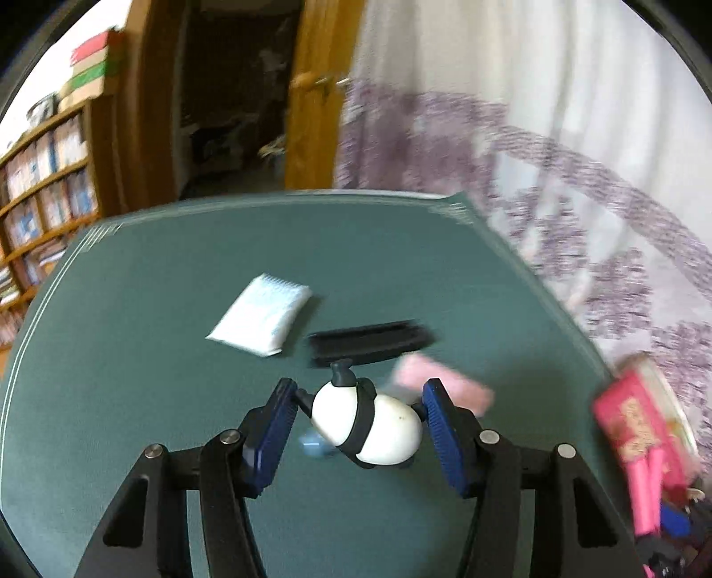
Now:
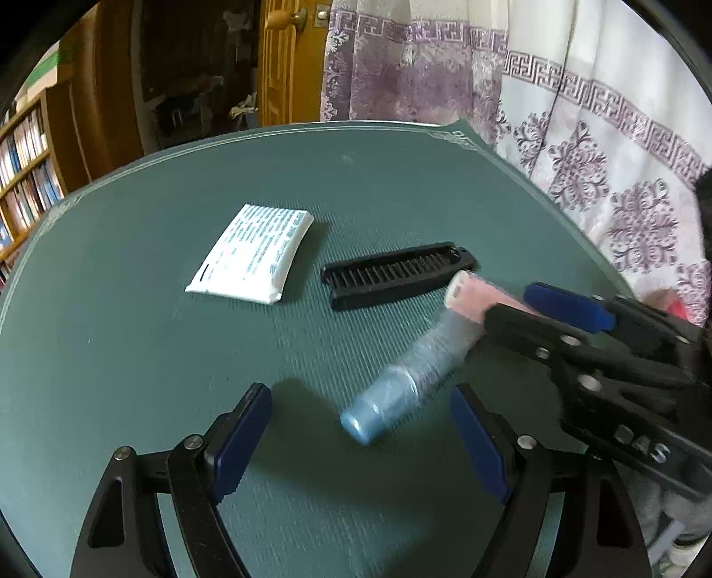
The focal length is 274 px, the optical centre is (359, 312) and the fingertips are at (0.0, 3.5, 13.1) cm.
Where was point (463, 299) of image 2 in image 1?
[408, 369]
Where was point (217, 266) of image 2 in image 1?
[233, 322]
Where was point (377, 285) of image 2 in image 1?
[348, 352]
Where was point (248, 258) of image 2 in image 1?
[257, 320]
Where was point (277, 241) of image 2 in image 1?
[281, 310]
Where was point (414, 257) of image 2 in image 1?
[380, 332]
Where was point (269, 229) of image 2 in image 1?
[276, 300]
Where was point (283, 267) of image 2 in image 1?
[283, 330]
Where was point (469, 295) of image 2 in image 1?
[412, 366]
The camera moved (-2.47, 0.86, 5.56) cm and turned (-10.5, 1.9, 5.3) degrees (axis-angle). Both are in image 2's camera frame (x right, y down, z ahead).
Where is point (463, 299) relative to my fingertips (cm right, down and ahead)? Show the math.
Match in image 1: (408, 369)
Lens distortion: small
Without the rotation = (408, 369) rotated by (10.5, -1.9, -5.3) degrees = (400, 314)
Parallax in x = 400 − 463 = -63 px
Pixels from centre = 400 − 359 = 41 px
Depth = (focal length × move right − pixels from centre × move ahead) / parallax = (274 × (-2.47) − 41 × 5.56) / (-63) = (-676.78 − 227.96) / (-63) = -904.74 / (-63) = 14.4 cm
Right of the camera ≈ 5.8 cm
Down from the camera ≈ -0.7 cm
Offset = (right, down, depth) − fingertips = (5.8, -0.7, 14.4) − (0.0, 3.5, 13.1) = (5.8, -4.2, 1.3) cm
Between the fingers? no
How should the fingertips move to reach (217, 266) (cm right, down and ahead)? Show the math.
Match in image 1: (233, 322)
Lens distortion: too large to triangulate
Estimated depth ≈ 14.0 cm
Right of the camera ≈ -8.1 cm
Down from the camera ≈ -2.6 cm
Offset = (right, down, depth) − fingertips = (-8.1, -2.6, 14.0) − (0.0, 3.5, 13.1) = (-8.1, -6.1, 0.9) cm
Between the fingers? no
